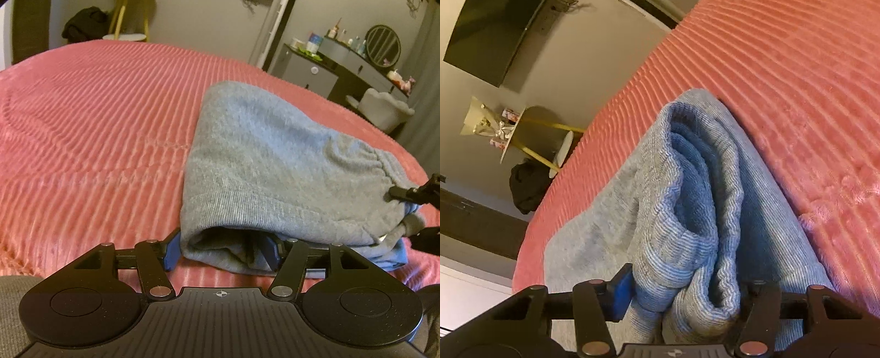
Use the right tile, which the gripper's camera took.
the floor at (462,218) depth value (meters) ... 2.36
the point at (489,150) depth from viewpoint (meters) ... 2.00
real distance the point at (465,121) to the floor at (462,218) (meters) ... 1.41
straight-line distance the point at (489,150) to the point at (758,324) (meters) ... 2.48
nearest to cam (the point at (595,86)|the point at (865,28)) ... point at (865,28)
